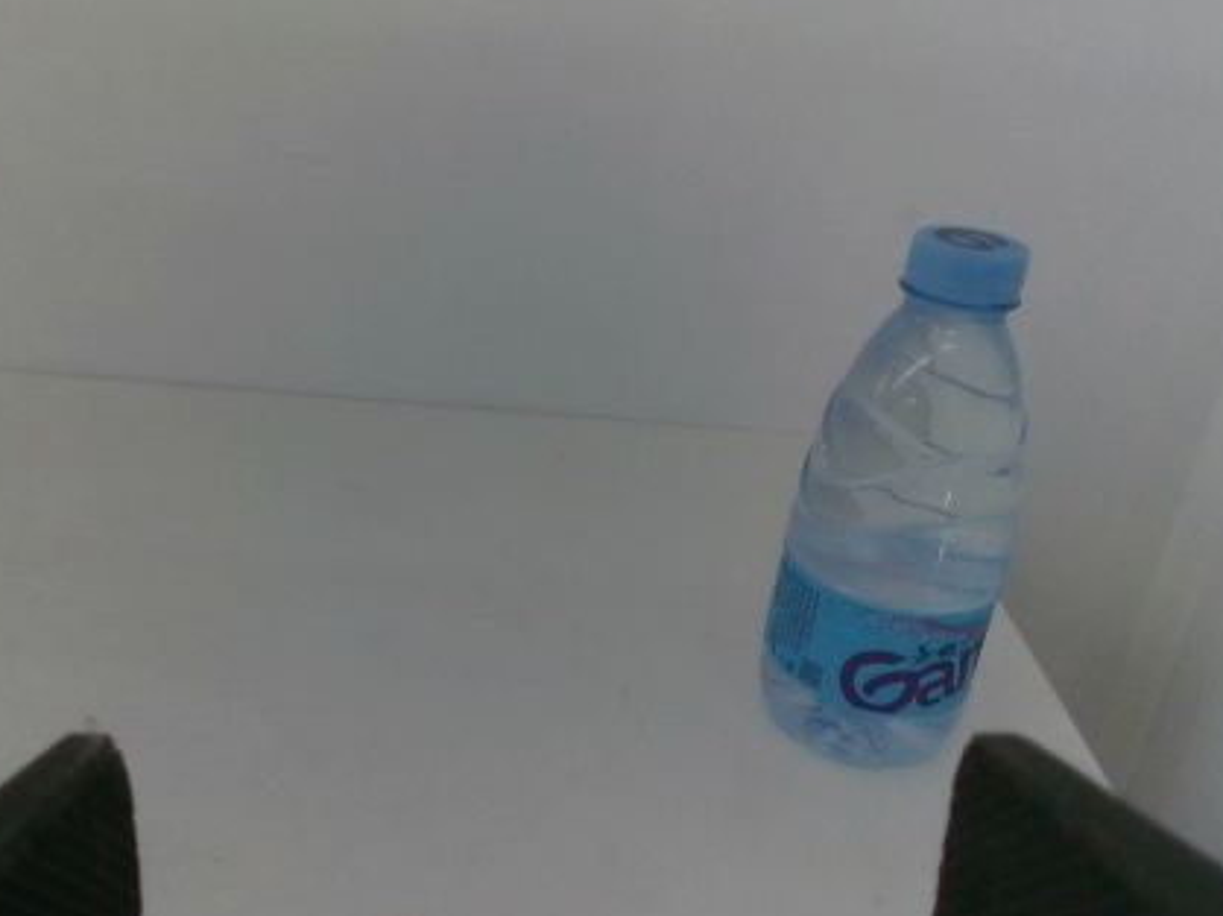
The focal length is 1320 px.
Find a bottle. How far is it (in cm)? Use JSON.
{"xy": [902, 513], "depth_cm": 37.2}
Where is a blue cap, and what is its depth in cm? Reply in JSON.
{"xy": [969, 261], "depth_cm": 34.2}
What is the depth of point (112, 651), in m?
0.441
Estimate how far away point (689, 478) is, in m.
0.599
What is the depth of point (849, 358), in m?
0.619
